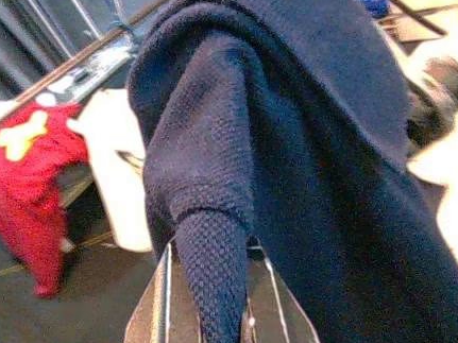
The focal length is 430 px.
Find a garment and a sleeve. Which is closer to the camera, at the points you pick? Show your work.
Garment: at (268, 90), depth ≈ 11.0 cm
Sleeve: at (200, 159), depth ≈ 8.5 cm
Comparison: 8.5 < 11.0
Answer: sleeve
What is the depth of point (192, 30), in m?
0.102
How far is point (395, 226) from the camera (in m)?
0.110
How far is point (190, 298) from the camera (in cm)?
7.2
